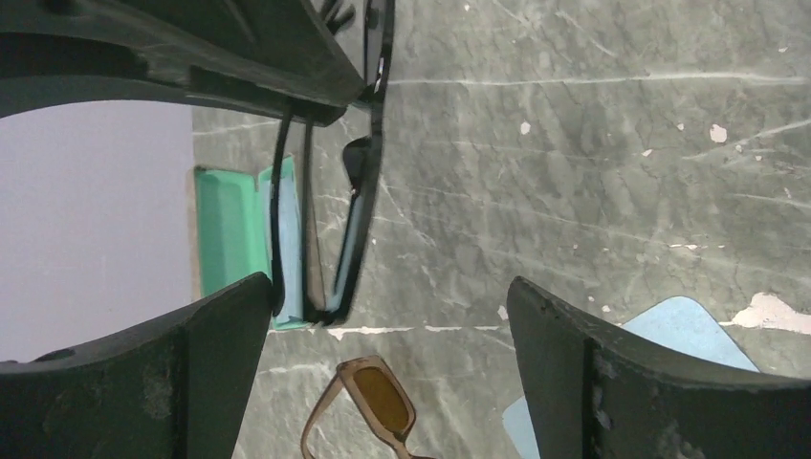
To line the gripper up with the light-blue cloth at pixel 677,324, it needs to move 13.5 cm to the right.
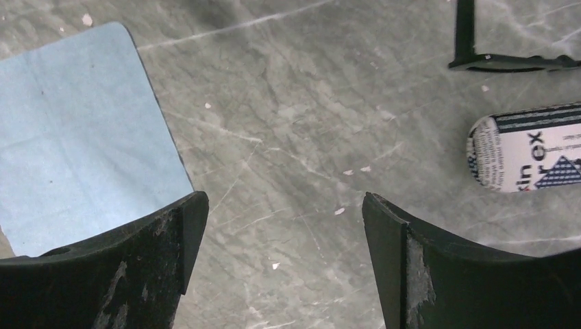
To line the gripper up with the square light-blue cloth at pixel 93,171, it needs to move 14.2 cm to the left.
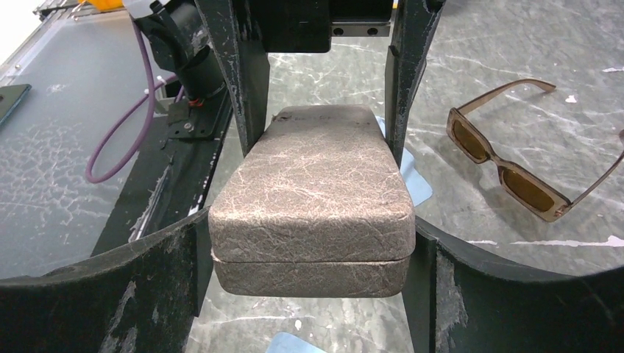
To line the gripper up with the light-blue cloth at pixel 419,187, it needs to move 11.5 cm to the right.
